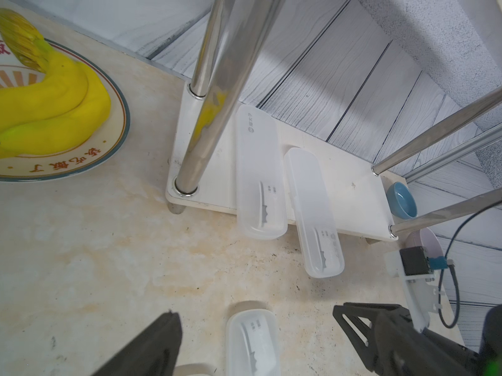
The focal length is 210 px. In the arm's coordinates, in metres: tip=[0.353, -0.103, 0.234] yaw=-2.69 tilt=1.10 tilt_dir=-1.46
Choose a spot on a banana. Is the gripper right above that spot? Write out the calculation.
Banana: at (45, 107)
Where the gripper would land: (173, 326)
Gap right in the picture ≈ -0.172 m
Gap up in the picture ≈ 0.177 m
Picture right, in the arm's axes = (cos(yaw), sin(yaw)) = (cos(-2.69), sin(-2.69)) = (-0.900, -0.436)
Picture up, in the arm's axes = (-sin(yaw), cos(yaw)) = (0.436, -0.900)
Move = gap right * picture right + gap up * picture up = -0.172 * (-0.900, -0.436) + 0.177 * (0.436, -0.900) = (0.232, -0.084) m
New position = tip + move = (0.353, -0.103) + (0.232, -0.084) = (0.585, -0.187) m
Distance to move = sqrt(0.232^2 + (-0.084)^2) = 0.247 m
Lined up (within 0.02 m)? 0.247 >= 0.02, so no
